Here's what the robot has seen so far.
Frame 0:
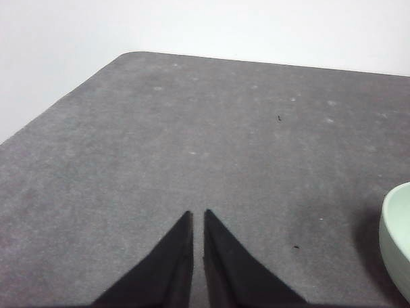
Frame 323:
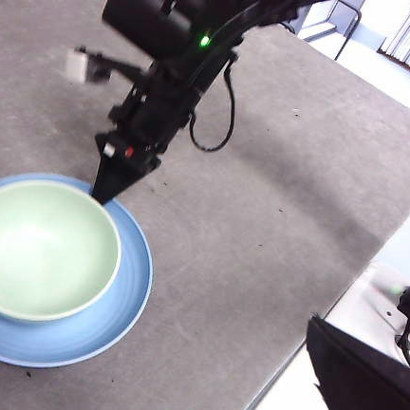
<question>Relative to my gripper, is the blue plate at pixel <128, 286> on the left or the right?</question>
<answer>left</answer>
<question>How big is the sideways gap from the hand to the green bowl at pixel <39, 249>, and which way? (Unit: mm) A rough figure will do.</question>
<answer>left: 116</answer>
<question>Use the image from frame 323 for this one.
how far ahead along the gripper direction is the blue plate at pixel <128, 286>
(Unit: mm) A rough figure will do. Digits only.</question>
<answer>294</answer>
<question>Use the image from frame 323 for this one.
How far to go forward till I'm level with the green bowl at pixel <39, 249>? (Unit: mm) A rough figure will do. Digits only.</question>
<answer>310</answer>
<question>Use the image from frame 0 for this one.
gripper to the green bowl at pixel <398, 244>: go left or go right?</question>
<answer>right</answer>
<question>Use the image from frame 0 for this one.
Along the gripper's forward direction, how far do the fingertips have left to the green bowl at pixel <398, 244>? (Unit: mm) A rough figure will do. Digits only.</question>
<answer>60</answer>
